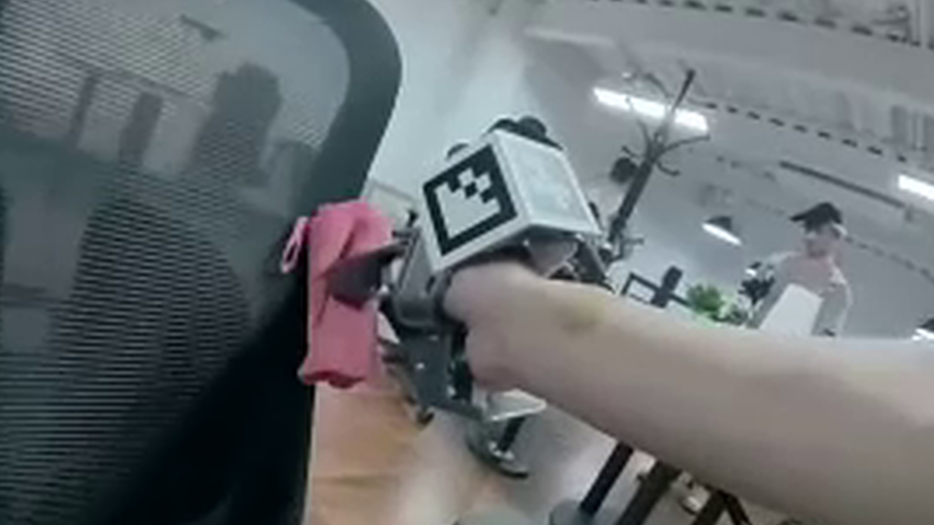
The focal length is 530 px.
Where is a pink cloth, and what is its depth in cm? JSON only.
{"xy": [348, 229], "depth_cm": 41.0}
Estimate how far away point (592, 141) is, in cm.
532.1
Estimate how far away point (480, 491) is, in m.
1.868
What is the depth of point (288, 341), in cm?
39.4
